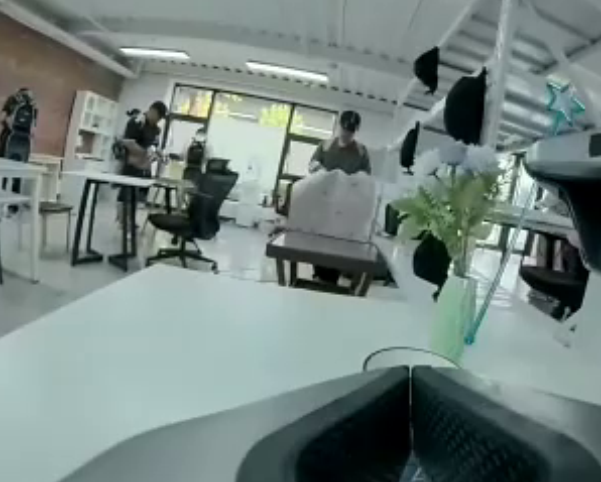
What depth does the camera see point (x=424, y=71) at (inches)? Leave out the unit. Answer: 54.9
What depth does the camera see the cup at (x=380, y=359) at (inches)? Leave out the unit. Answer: 8.8
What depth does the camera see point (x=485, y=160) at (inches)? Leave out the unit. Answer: 12.6
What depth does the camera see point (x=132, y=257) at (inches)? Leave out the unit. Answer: 126.8
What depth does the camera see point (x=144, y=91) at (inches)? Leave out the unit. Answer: 207.0
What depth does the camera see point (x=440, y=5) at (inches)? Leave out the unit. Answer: 93.6
